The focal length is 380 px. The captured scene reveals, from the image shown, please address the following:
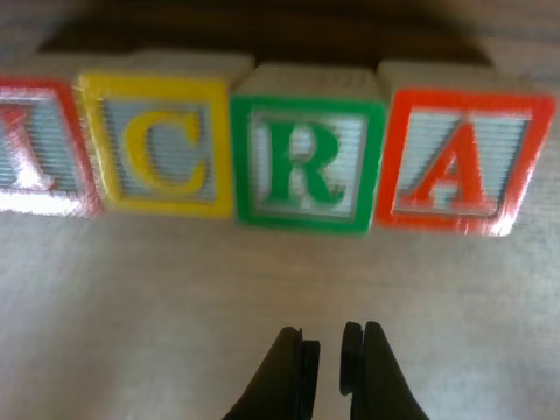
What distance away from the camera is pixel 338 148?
71 mm

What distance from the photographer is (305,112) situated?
68 millimetres

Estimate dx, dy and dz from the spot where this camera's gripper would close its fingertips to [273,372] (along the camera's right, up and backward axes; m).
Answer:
(-0.007, 0.006, 0.027)

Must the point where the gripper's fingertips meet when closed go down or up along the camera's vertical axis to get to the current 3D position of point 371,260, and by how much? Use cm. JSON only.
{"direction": "up", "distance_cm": 1.8}

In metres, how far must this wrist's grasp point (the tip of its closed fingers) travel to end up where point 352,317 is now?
0.05

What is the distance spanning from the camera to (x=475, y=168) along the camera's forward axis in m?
0.07

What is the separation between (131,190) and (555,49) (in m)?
0.10

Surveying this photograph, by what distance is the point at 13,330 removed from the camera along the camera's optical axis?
0.528ft

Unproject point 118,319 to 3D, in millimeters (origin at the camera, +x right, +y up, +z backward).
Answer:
(-62, -42, -150)

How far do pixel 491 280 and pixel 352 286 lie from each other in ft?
0.15

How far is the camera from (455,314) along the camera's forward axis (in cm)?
13.0

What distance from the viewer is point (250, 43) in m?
0.09

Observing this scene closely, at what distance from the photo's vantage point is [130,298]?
0.14m

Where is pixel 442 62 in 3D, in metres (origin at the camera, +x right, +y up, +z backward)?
(0.040, 0.036, -0.090)

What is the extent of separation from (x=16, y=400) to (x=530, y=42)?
0.812 feet

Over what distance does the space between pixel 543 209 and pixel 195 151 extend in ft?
0.33

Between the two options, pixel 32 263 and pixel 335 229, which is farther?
pixel 32 263

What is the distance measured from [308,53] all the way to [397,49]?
0.02 meters

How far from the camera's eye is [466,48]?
8.7 centimetres

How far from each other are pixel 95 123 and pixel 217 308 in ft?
0.28

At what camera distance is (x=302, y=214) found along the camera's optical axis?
0.08 m

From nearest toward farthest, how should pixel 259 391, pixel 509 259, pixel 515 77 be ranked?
1. pixel 259 391
2. pixel 515 77
3. pixel 509 259

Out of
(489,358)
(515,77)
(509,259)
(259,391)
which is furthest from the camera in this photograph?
(489,358)

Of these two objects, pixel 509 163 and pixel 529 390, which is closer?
pixel 509 163

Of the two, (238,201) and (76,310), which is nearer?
(238,201)

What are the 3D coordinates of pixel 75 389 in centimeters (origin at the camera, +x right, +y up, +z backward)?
(-9.3, -8.1, -17.8)

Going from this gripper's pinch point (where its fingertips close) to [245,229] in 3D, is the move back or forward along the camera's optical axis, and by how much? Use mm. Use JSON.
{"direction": "forward", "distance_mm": 27}
